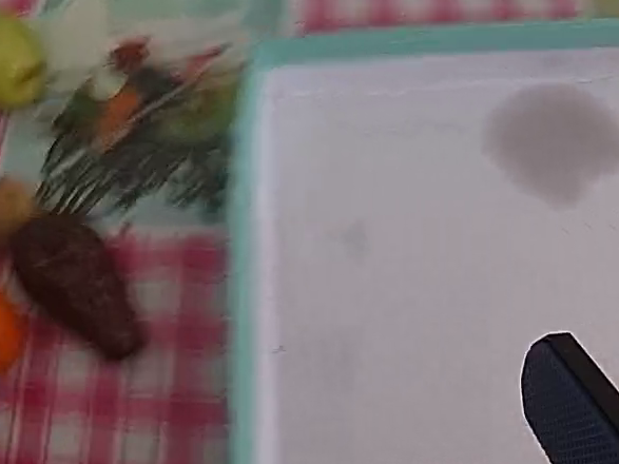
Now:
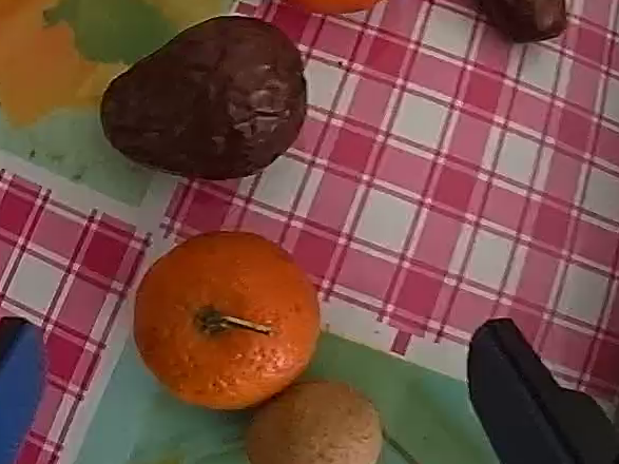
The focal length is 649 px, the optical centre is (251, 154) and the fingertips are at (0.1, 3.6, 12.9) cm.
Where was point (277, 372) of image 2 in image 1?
out of view
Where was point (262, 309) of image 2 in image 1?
out of view
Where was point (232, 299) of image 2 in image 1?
out of view
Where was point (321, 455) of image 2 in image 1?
out of view
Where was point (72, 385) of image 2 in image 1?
out of view
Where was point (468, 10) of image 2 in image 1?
[84, 344]
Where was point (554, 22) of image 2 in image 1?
[133, 344]
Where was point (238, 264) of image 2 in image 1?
out of view
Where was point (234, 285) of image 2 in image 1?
out of view
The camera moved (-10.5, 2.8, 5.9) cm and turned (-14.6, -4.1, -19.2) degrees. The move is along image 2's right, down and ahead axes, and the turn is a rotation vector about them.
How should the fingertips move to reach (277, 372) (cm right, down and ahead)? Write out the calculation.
In image 1: out of view, so can't triangulate
Estimated depth ≈ 11.3 cm
Right of the camera ≈ 0.5 cm
Down from the camera ≈ 4.0 cm
Offset = (right, down, depth) - fingertips = (0.5, 4.0, 11.3) - (0.1, 3.6, 12.9) = (0.4, 0.4, -1.6) cm
Between the fingers? yes
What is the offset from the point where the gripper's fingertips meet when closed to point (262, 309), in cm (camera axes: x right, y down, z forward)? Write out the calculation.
In image 1: out of view, so can't triangulate
Estimated depth ≈ 11.2 cm
Right of the camera = (x - centre x) × depth / focal length = (262 - 251) × 11.2 / 649 = 0.2 cm
Down from the camera = (y - centre y) × depth / focal length = (309 - 154) × 11.2 / 649 = 2.7 cm
Offset = (right, down, depth) - fingertips = (0.2, 2.7, 11.2) - (0.1, 3.6, 12.9) = (0.1, -0.9, -1.7) cm
Between the fingers? maybe
